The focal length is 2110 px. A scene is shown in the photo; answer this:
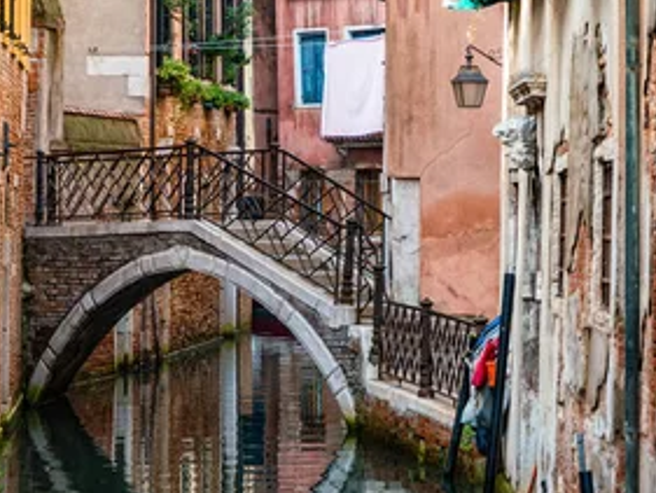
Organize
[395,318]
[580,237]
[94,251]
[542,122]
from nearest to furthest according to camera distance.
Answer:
[580,237] → [542,122] → [395,318] → [94,251]

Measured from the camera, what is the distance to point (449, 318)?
19285 millimetres

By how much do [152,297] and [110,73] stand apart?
3543 mm

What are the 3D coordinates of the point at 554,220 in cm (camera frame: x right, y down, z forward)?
(155, -18, 1440)

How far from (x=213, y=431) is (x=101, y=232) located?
124 inches

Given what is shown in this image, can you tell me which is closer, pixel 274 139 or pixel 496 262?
pixel 496 262

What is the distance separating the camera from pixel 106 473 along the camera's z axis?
2023cm

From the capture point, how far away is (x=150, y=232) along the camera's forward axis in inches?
986

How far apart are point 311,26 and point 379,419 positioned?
21.2 metres

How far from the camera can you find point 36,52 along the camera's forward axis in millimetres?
25537

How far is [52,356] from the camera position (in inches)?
1000

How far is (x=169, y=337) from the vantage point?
32.5m

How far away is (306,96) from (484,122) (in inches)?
772

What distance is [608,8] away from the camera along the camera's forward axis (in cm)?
1144

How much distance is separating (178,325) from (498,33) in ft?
39.1

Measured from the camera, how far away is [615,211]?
1078 centimetres

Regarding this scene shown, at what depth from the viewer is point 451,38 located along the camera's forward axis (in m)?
22.7

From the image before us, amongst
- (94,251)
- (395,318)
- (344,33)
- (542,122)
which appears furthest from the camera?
(344,33)

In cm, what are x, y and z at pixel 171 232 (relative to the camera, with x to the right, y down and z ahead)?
(-185, -17, 2493)

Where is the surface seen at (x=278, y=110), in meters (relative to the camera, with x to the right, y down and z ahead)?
(-0.98, -2.72, 42.27)

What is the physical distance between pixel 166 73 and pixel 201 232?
6.25m

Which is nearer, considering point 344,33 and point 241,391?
point 241,391

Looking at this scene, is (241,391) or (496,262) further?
(241,391)
